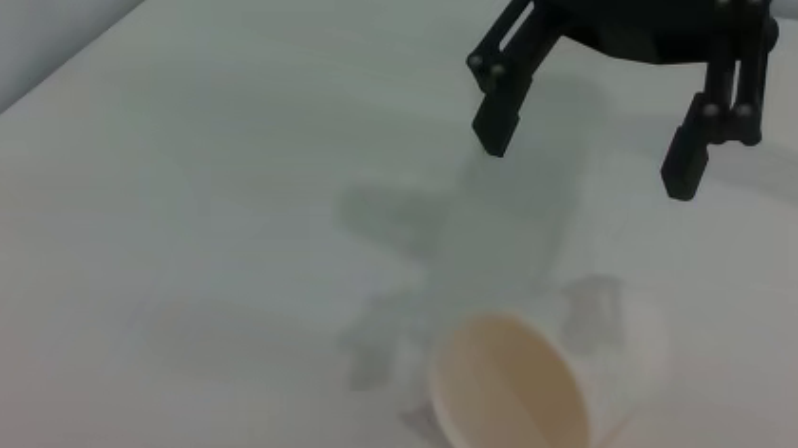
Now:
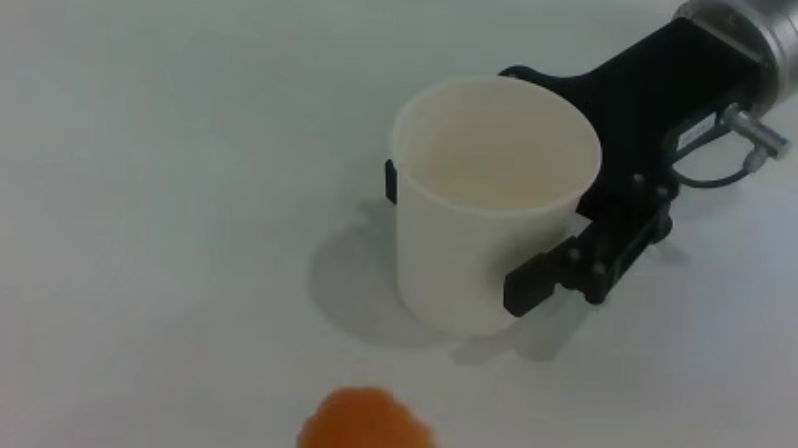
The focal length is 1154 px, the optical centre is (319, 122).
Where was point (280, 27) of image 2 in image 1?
[367, 173]
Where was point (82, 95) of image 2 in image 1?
[185, 243]
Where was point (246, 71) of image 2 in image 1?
[336, 214]
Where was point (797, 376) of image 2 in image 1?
out of view
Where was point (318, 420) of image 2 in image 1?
out of view
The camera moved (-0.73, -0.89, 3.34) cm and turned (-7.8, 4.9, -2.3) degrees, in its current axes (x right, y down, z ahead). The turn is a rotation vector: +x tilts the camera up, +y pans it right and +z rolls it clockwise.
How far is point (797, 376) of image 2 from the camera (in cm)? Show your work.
In image 1: out of view, so can't triangulate
Estimated depth ≈ 45.0 cm
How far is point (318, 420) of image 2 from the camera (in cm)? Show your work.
In image 1: out of view, so can't triangulate
Estimated depth ≈ 39.9 cm
